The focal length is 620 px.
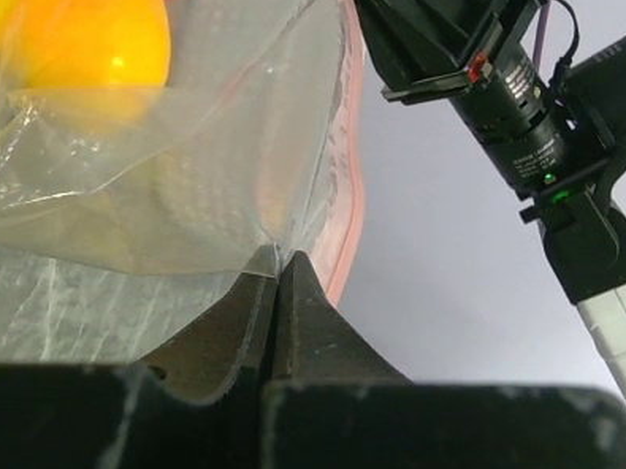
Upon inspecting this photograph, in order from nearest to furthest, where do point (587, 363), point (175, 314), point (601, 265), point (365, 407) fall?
1. point (365, 407)
2. point (601, 265)
3. point (175, 314)
4. point (587, 363)

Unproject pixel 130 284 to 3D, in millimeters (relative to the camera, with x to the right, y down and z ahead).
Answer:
(-119, 32, 406)

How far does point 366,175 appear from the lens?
2.844 feet

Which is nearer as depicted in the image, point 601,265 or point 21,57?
point 21,57

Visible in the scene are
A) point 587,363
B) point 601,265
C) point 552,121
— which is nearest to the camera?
point 552,121

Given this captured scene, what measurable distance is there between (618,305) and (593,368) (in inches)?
15.79

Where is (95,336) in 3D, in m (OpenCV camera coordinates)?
(-0.131, 0.061, 0.377)

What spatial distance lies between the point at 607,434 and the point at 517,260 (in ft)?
2.700

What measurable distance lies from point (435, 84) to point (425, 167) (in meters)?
0.505

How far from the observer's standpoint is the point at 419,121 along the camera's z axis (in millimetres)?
860

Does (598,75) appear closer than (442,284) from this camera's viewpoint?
Yes

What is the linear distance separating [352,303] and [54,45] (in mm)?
718

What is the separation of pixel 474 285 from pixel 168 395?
81.6 centimetres

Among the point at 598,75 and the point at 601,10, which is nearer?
the point at 598,75

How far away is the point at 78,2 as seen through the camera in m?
0.166

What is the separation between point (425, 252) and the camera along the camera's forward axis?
0.842 m

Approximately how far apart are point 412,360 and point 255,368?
2.560ft

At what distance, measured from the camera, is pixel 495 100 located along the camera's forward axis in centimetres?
36.9

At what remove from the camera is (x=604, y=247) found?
41.3cm

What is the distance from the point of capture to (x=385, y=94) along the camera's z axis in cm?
39.0

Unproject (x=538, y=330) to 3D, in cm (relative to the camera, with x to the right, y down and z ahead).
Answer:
(28.7, 12.1, 80.2)

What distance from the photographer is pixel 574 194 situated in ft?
1.326

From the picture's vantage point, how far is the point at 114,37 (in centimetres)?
17.3
